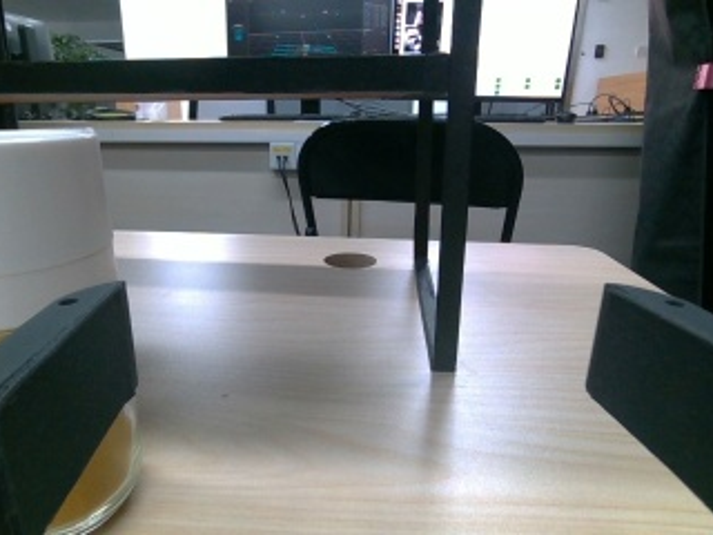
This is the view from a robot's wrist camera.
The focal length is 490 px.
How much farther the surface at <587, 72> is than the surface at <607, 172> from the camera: 371.2cm.
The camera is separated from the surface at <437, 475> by 18.0cm.
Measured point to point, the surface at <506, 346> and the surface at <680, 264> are 115.1cm apart.
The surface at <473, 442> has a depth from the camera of 20.1cm.
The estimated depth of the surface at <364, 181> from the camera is 92.5cm.
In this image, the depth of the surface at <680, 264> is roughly 121.7cm.
